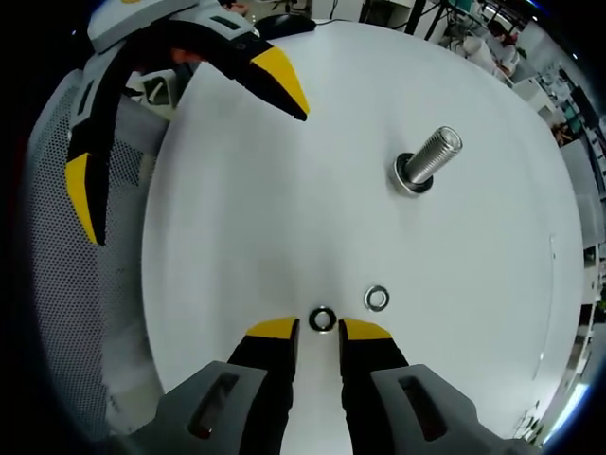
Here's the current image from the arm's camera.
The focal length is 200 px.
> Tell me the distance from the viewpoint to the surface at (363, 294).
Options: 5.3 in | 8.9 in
5.3 in
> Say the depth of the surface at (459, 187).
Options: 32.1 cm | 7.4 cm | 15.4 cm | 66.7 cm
15.4 cm
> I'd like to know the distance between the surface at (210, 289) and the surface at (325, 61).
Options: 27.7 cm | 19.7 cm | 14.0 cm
27.7 cm
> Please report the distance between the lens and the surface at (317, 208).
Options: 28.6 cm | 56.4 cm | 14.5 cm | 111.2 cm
14.5 cm
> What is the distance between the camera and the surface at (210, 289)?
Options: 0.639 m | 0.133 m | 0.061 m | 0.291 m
0.133 m
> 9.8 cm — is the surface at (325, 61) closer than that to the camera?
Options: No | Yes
No
